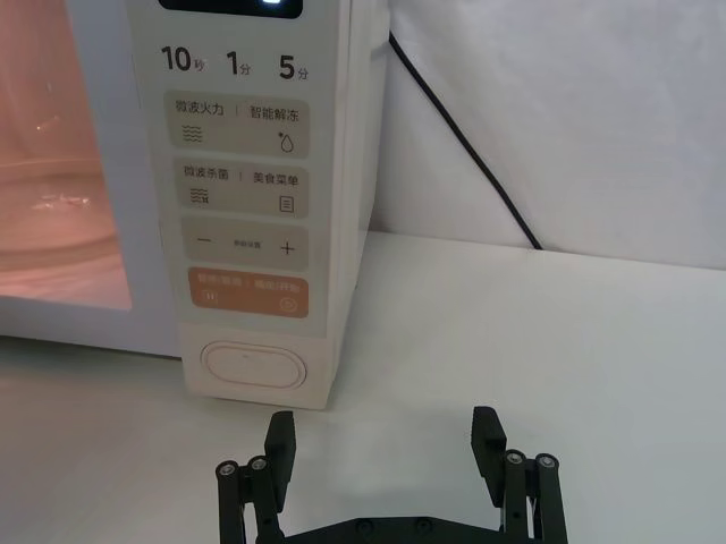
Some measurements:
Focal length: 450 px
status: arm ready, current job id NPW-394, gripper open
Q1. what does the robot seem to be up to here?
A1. it looks like the gripper is being positioned in front of a microwave, maybe to press something on its panel.

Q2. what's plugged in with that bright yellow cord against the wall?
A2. the cord is actually black, not yellow, and you can't see what it's plugged into.

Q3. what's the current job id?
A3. the current job id is NPW-394.

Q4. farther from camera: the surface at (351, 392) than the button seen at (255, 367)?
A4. Yes

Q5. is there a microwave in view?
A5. yes, there's a microwave on the left side.

